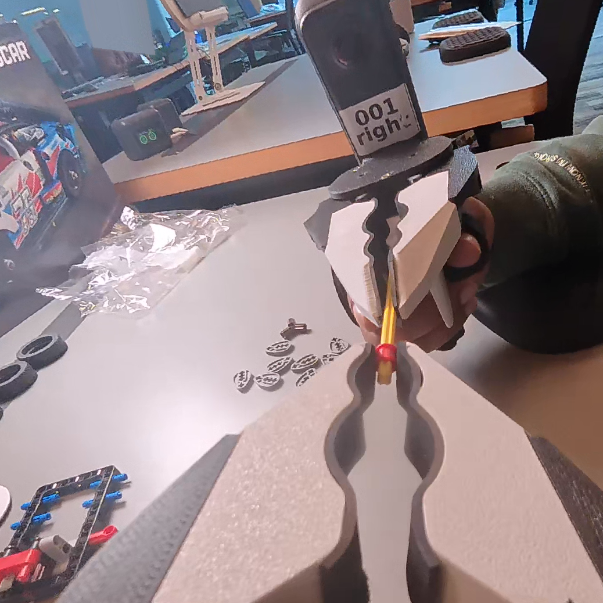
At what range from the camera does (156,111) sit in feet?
3.068

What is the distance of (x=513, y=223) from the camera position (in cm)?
31.2

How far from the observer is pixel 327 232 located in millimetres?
240

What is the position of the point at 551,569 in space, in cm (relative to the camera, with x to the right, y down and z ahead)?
(3.7, 3.9, 5.7)

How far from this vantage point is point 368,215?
0.234 metres

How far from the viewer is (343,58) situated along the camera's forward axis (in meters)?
0.263

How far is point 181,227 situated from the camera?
0.669 metres

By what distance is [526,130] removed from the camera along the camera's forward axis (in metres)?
0.685

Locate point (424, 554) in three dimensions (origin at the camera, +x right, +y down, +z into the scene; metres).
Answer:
(0.019, 0.038, 0.063)

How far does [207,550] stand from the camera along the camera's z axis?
7.0 centimetres

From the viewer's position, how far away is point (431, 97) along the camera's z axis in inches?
28.18

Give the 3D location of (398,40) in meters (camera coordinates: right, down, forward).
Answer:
(0.053, -0.126, 0.256)
